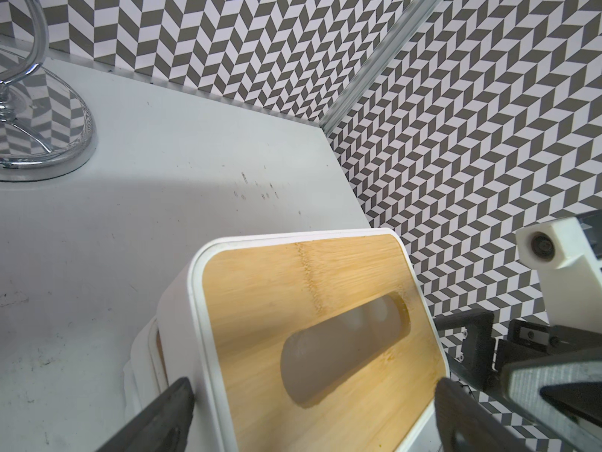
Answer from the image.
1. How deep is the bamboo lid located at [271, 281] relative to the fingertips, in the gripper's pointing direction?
Roughly 4.1 centimeters ahead of the tips.
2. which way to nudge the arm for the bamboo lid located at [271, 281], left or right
Looks like left.
